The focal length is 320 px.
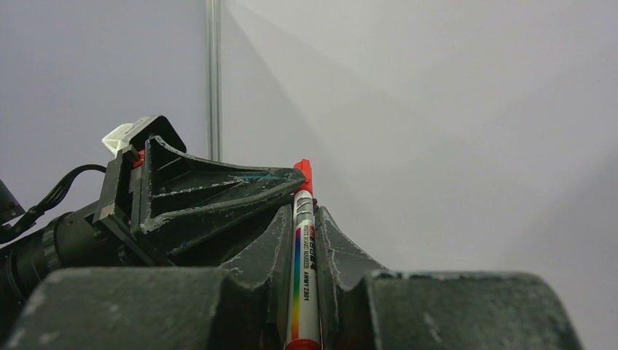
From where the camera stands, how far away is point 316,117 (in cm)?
82.0

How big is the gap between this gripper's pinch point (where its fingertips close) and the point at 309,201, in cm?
1.0

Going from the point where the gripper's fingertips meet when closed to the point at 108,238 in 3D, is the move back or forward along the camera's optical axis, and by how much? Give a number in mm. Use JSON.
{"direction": "forward", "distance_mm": 22}

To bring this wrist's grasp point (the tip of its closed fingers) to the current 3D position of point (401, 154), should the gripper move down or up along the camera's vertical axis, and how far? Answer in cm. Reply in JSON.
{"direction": "up", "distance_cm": 6.8}

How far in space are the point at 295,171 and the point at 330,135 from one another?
649 millimetres

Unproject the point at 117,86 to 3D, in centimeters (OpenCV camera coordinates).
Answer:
(-41.1, -19.4, 67.8)

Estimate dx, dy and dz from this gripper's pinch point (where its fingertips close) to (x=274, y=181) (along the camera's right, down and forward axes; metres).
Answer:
(-0.016, -0.014, 0.021)

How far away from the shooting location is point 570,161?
0.611 m

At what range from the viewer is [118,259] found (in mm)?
175

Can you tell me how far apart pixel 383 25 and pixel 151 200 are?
0.727m

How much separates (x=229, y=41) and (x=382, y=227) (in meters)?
0.672

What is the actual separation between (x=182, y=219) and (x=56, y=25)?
2.162 ft

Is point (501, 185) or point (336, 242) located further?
point (501, 185)

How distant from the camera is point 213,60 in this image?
2.996 ft

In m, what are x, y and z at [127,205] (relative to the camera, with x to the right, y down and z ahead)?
(-0.099, 0.017, 0.173)

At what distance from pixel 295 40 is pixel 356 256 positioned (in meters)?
0.832

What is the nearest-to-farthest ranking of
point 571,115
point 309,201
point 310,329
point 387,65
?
1. point 310,329
2. point 309,201
3. point 571,115
4. point 387,65

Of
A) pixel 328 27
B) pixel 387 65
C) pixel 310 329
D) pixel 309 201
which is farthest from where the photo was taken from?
pixel 328 27

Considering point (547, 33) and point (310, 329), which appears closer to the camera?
point (310, 329)

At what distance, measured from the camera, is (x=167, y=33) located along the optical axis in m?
0.786

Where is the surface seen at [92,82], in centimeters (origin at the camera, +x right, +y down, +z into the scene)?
(-43.4, -19.0, 63.1)

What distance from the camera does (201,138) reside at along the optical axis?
0.905 m

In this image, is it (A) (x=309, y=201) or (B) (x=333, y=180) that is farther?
(B) (x=333, y=180)

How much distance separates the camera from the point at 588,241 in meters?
0.613

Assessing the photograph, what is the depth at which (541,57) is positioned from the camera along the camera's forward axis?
614 mm

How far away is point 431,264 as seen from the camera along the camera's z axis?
740 mm

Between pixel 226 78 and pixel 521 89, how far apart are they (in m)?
0.739
